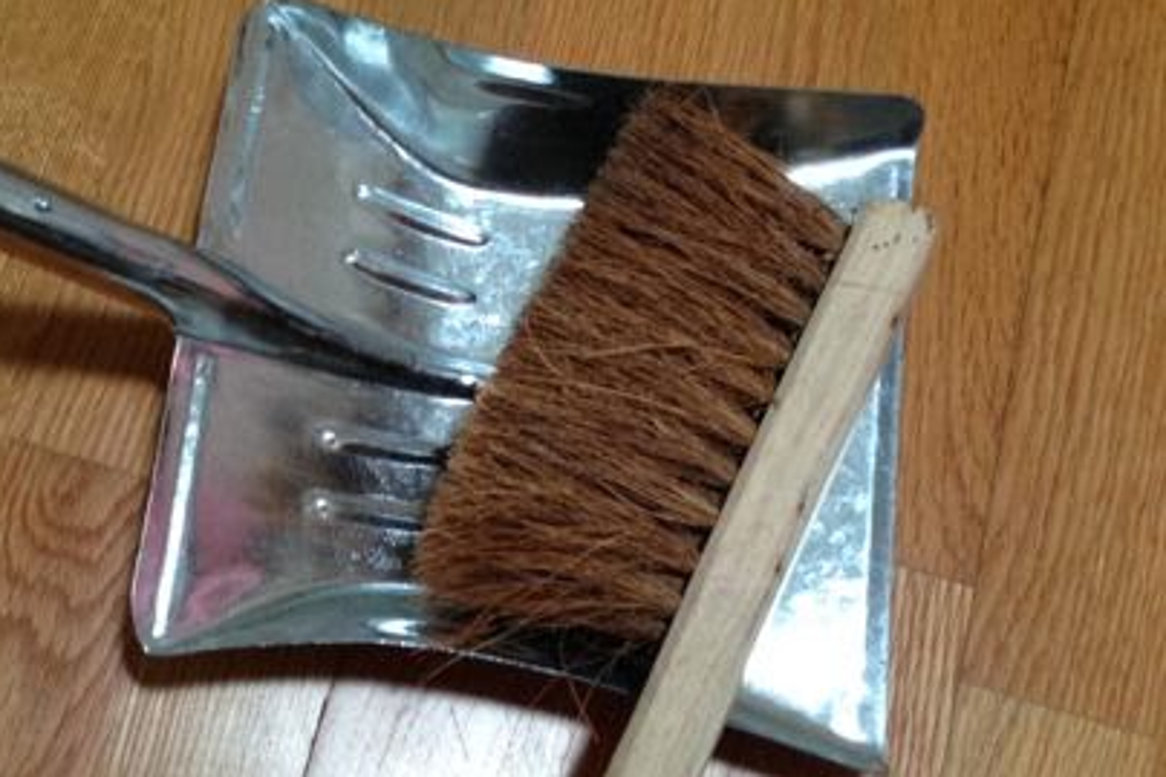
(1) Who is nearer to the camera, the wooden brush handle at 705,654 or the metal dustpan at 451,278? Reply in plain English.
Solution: Looking at the wooden brush handle at 705,654 and the metal dustpan at 451,278, the camera sits closer to the wooden brush handle.
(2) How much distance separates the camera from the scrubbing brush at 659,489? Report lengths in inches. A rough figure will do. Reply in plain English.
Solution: The distance from the camera to the scrubbing brush at 659,489 is 28 in.
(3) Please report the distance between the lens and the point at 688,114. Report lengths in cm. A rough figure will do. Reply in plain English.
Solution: The range from the camera to the point at 688,114 is 76 cm.
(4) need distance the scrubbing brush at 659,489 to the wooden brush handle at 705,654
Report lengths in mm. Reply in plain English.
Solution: The segment joining the scrubbing brush at 659,489 and the wooden brush handle at 705,654 has a length of 57 mm.
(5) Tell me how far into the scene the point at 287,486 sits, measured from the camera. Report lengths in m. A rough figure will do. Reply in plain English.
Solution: The point at 287,486 has a depth from the camera of 0.75 m.
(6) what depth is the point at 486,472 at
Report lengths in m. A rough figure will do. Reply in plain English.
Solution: The depth of the point at 486,472 is 0.73 m.
